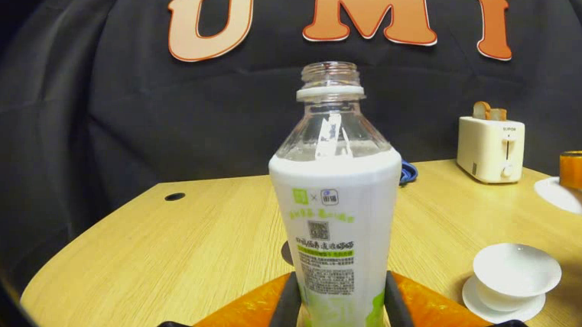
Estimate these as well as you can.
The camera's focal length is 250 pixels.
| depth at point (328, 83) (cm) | 9.7 |
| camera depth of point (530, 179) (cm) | 40.5 |
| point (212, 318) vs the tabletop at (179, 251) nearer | point (212, 318) |
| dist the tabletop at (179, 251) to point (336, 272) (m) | 0.315 |
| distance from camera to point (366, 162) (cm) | 8.4 |
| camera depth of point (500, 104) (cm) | 53.1 |
